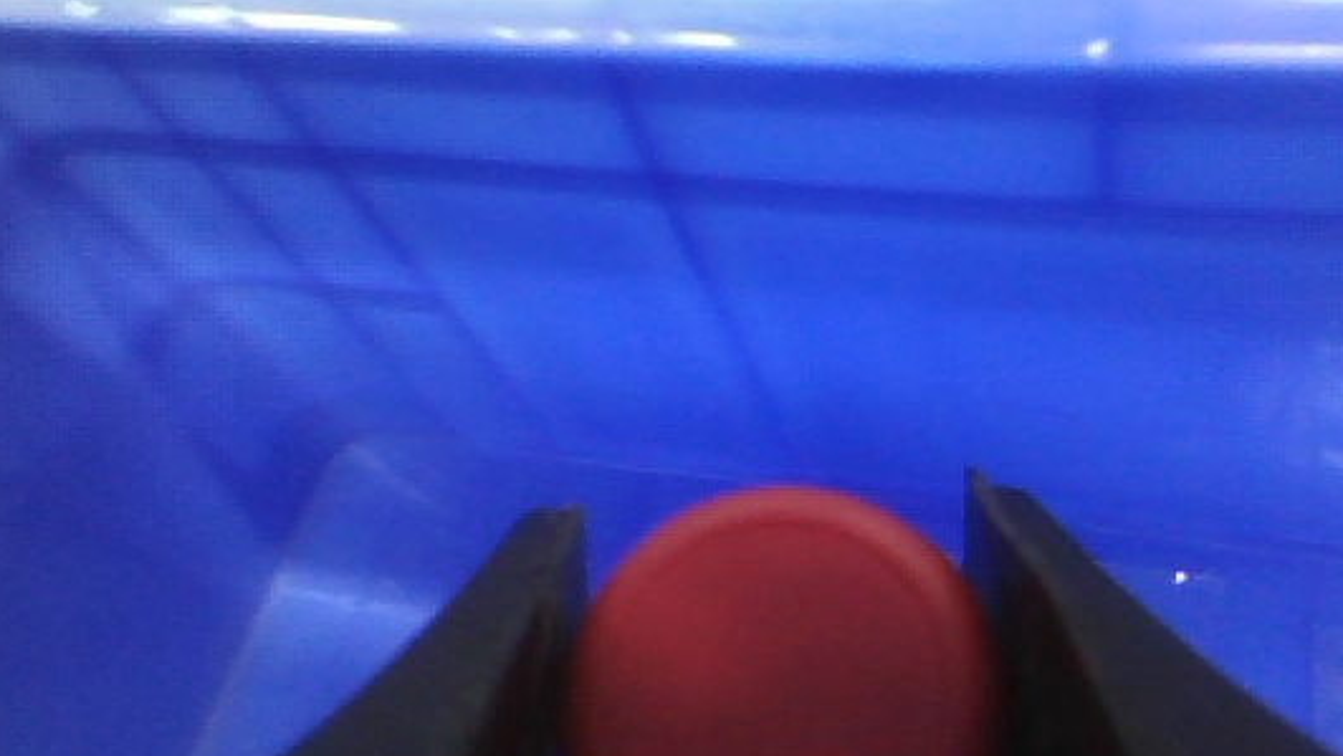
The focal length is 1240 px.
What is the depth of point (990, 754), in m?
0.092
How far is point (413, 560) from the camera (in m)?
0.302
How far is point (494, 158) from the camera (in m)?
0.189
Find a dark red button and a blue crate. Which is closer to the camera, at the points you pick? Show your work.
Dark red button: at (785, 716), depth ≈ 9.3 cm
Blue crate: at (345, 269), depth ≈ 23.5 cm
Depths: 9.3 < 23.5
Closer: dark red button
